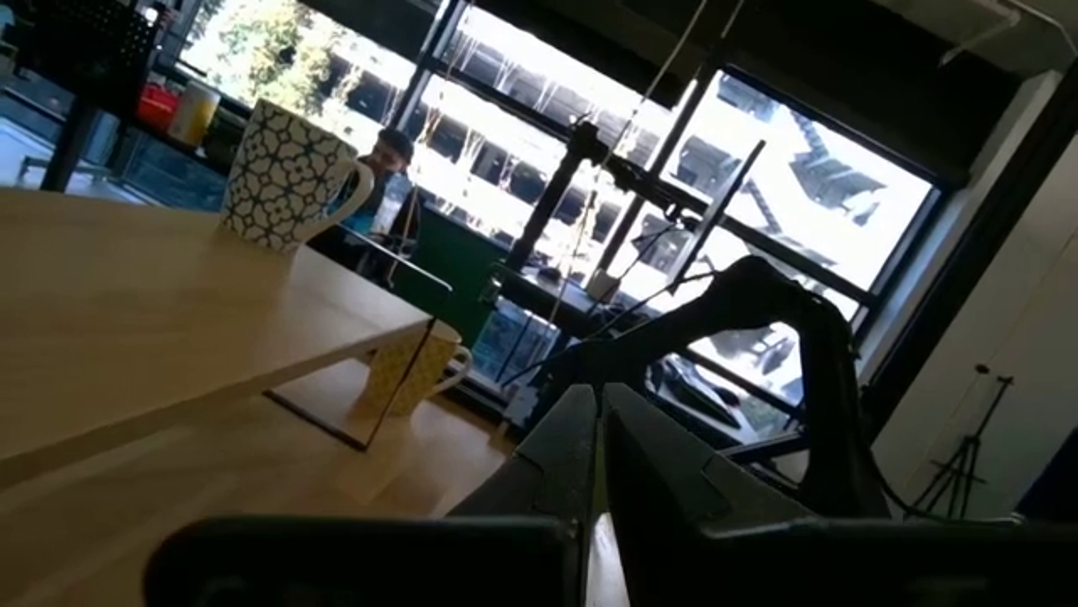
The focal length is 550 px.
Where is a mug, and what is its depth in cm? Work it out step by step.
Pixel: (293, 166)
Edge pixels: (267, 245), (322, 130)
Size in pixels = √((322 − 267)² + (245 − 130)²) = 127 px
Actual size ≈ 10.4 cm
Depth = focal length × actual size / size in pixels = 550 × 10.4 / 127 = 45.0 cm
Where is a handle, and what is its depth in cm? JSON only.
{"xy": [462, 353], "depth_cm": 68.4}
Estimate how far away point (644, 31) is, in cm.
293.5
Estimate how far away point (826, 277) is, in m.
3.156
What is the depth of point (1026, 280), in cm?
266.0
